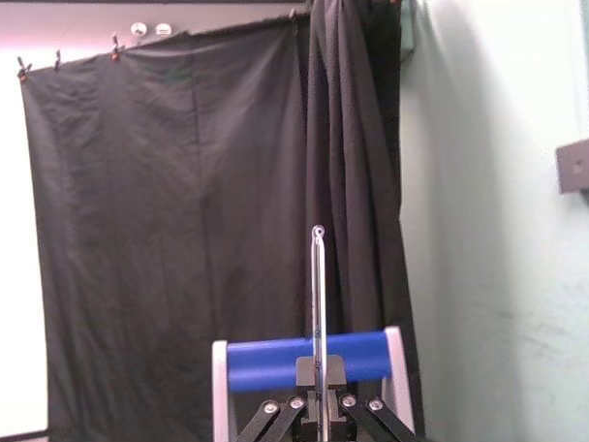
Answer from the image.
Straight-line distance, the surface at [212, 77] to the black curtain at [175, 234]? Reply in plain English.
Answer:
The straight-line distance between the surface at [212, 77] and the black curtain at [175, 234] is 0.56 metres.
Straight-line distance, the surface at [336, 147] to the surface at [40, 359]? Reply in plain English.
Answer:
The straight-line distance between the surface at [336, 147] and the surface at [40, 359] is 1.35 metres.
Straight-line distance, the surface at [26, 170] to the surface at [549, 335]? Reply in plain English.
Answer:
The straight-line distance between the surface at [26, 170] and the surface at [549, 335] is 1.75 metres.
Straight-line distance, the surface at [369, 81] to the surface at [152, 98]? Reply in plain English.
Answer:
The straight-line distance between the surface at [369, 81] and the surface at [152, 98] is 0.79 metres.
Depth ordering question: the black curtain at [175, 234] in front of the surface at [369, 81] relative to the camera?
Answer:
No
In terms of distance to the camera, which is greater: the surface at [549, 335] or the surface at [152, 98]? Reply in plain English.
Answer:
Checking the surface at [549, 335] against the surface at [152, 98], the farther from the camera turns out to be the surface at [152, 98].
For my depth test, please say which of the surface at [40, 359] and the surface at [336, 147] is the farther object. Reply in plain English.
Answer:
Comparing the surface at [40, 359] with the surface at [336, 147], the object at greater depth is the surface at [40, 359].
